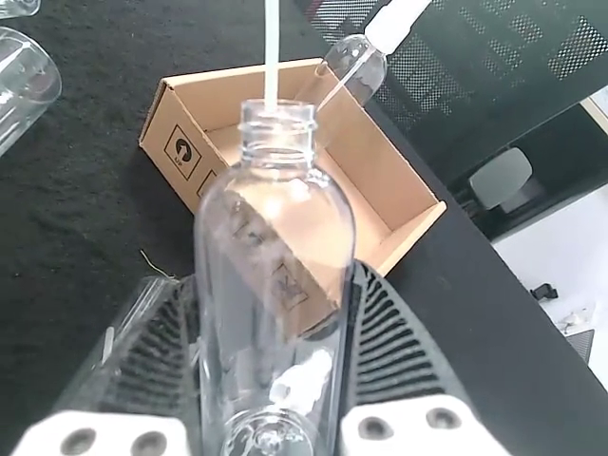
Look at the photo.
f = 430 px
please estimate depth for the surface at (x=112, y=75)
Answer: Around 27.5 centimetres.
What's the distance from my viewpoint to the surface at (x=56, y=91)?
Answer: About 22.0 centimetres.
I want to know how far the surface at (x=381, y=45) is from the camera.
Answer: Somewhere near 26.6 centimetres.
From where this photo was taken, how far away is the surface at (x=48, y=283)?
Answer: Close to 19.3 centimetres.
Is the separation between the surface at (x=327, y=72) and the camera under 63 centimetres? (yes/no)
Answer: yes
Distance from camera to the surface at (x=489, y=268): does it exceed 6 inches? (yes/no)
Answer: yes
